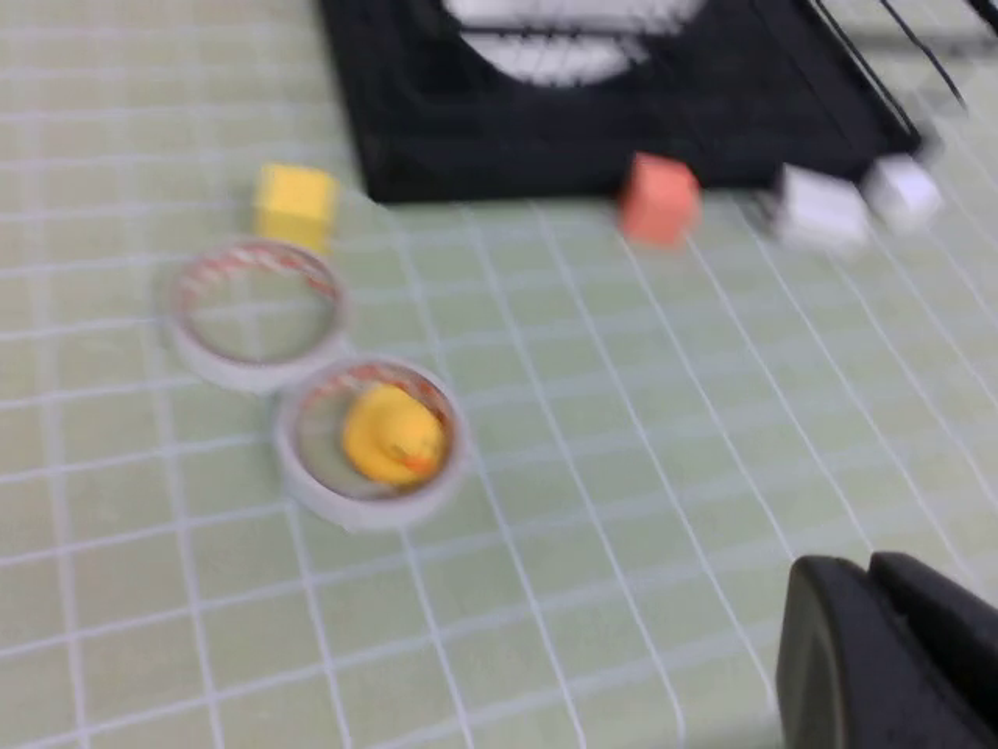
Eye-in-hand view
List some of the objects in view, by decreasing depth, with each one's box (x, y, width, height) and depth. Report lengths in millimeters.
- black tray: [317, 0, 608, 203], 714 mm
- white cube: [862, 156, 81, 77], 667 mm
- white cube: [770, 165, 100, 91], 627 mm
- orange cube: [619, 153, 81, 94], 588 mm
- yellow cube: [256, 164, 82, 90], 514 mm
- yellow rubber duck: [342, 384, 102, 103], 440 mm

